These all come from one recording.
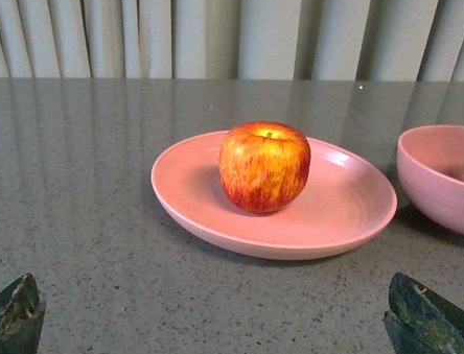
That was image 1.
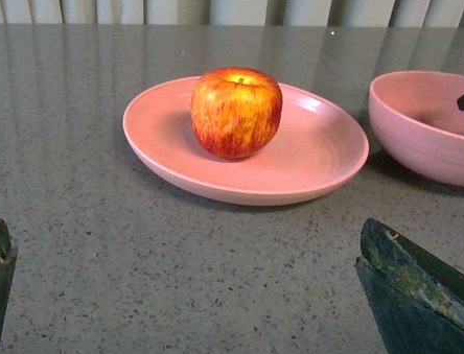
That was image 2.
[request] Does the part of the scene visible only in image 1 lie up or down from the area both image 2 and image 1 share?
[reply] up
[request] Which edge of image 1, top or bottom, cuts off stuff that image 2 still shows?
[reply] bottom
